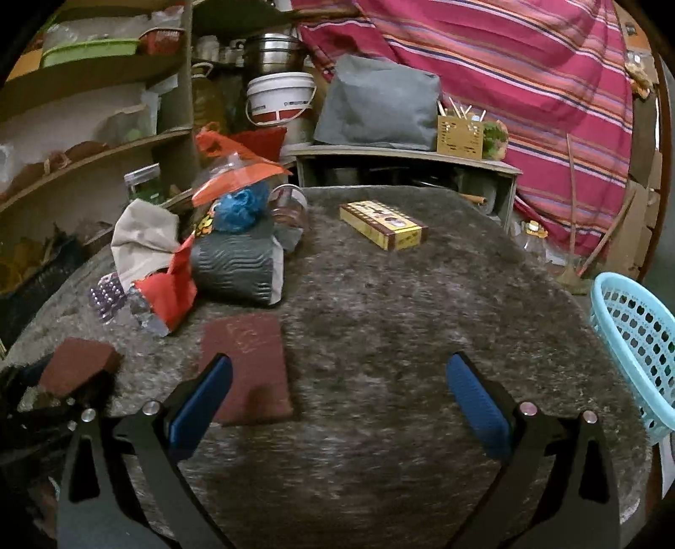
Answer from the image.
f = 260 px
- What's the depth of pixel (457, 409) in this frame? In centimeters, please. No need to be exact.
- Pixel (457, 409) sits about 12 cm away.
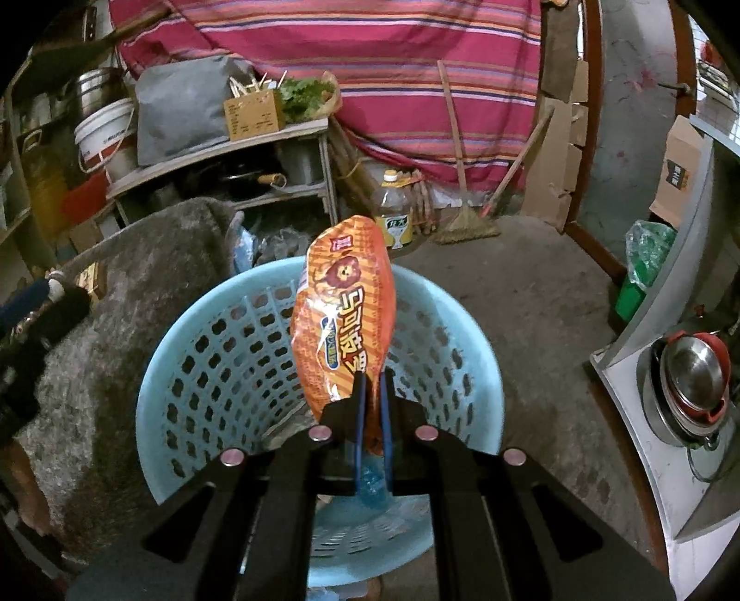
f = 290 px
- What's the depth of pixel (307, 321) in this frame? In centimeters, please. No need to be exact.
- Pixel (307, 321) sits about 16 cm away.
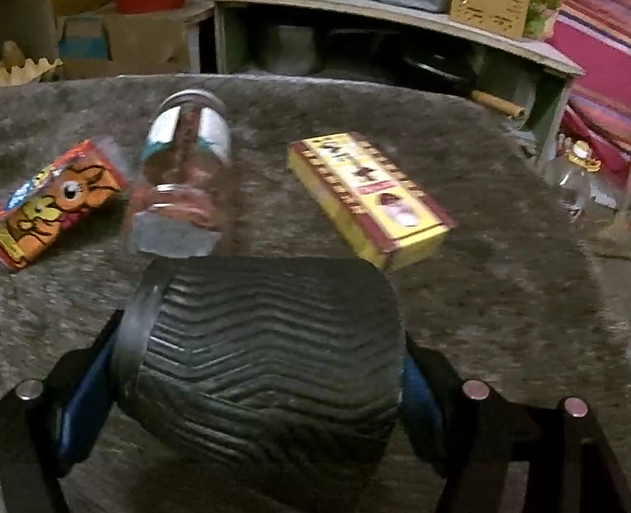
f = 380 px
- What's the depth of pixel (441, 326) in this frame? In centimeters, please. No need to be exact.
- Pixel (441, 326) sits about 20 cm away.
